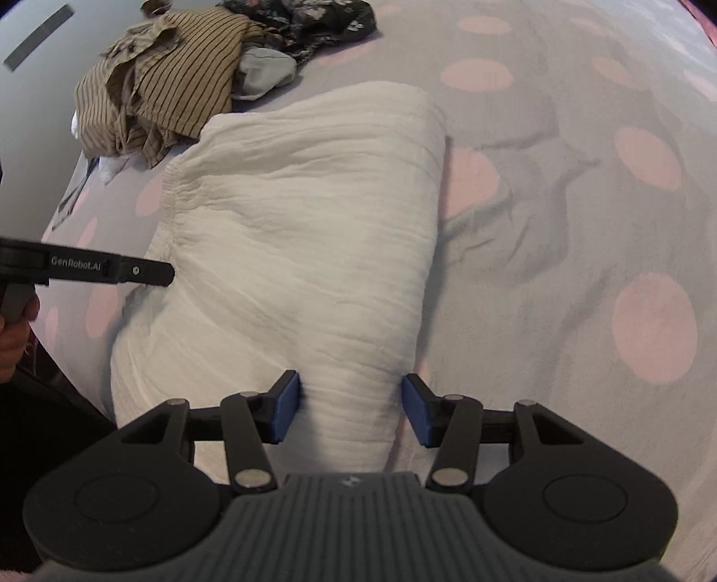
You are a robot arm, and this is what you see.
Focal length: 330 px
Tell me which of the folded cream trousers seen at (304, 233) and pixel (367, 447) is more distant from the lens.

folded cream trousers seen at (304, 233)

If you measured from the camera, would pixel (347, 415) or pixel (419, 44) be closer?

pixel (347, 415)

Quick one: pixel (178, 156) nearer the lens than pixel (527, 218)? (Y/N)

N

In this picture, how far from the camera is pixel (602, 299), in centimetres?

15.4

